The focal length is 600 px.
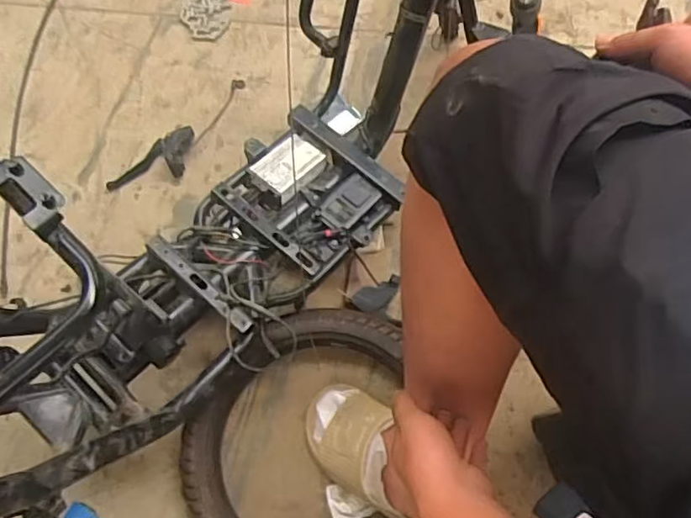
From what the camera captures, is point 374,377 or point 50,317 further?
point 374,377

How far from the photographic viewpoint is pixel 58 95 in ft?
3.497

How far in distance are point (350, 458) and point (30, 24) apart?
996 millimetres

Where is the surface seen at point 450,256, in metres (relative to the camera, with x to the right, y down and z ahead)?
(0.089, -0.002, 0.507)

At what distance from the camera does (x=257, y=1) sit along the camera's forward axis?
3.734ft

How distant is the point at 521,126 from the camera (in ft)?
1.263

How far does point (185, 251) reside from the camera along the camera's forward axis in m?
0.834

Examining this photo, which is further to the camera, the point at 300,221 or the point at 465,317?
the point at 300,221

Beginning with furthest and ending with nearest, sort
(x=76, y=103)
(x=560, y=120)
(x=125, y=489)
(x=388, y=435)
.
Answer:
(x=76, y=103) → (x=125, y=489) → (x=388, y=435) → (x=560, y=120)

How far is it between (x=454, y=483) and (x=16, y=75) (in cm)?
105.8

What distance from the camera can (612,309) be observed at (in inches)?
12.69

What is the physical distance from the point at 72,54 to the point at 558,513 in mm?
1105

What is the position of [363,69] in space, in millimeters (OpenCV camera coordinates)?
(32, -331, 1048)

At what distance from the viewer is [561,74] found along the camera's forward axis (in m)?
0.401

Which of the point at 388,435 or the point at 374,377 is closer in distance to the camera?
the point at 388,435

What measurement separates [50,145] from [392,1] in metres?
0.681

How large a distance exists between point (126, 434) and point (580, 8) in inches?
40.80

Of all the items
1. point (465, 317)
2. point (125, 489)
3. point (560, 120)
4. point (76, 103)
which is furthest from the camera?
point (76, 103)

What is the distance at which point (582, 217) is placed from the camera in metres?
0.356

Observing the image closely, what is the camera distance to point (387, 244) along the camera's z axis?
93.3 centimetres

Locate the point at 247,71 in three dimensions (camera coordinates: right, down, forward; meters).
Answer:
(-0.177, -0.339, 1.081)

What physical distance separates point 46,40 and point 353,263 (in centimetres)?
73.4

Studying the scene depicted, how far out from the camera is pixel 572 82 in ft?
1.314
